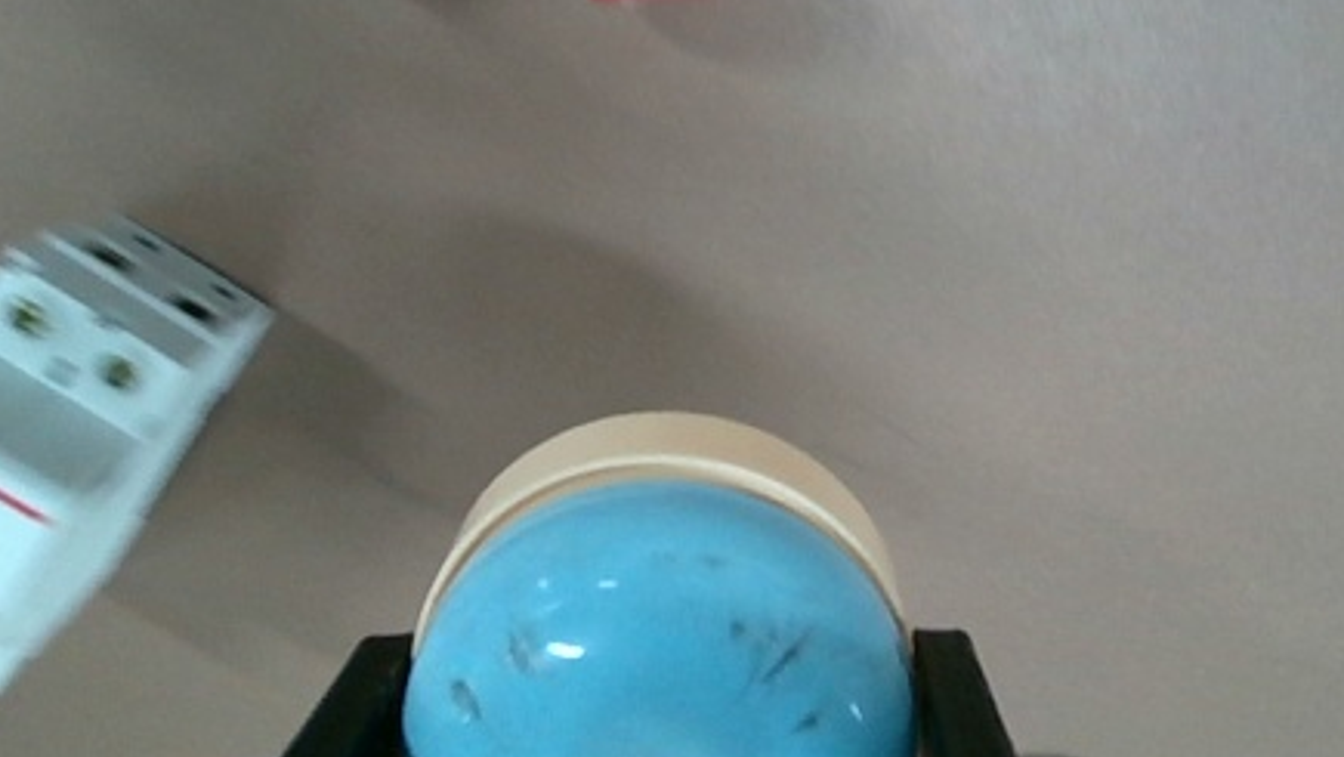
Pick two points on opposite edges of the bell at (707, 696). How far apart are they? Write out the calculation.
Actual size ≈ 5.5 cm
Endpoints: (406, 696), (912, 696)
Size in the image = 912 - 406 = 506 px
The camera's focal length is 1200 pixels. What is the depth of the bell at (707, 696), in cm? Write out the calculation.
Distance = focal length × actual size / size in the image = 1200 × 5.5 / 506 = 13.0 cm
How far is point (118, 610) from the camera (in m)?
0.258
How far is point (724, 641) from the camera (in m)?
0.123
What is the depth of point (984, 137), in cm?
23.6
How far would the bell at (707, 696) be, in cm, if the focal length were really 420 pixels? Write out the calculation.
Distance = focal length × actual size / size in the image = 420 × 5.5 / 506 = 4.6 cm
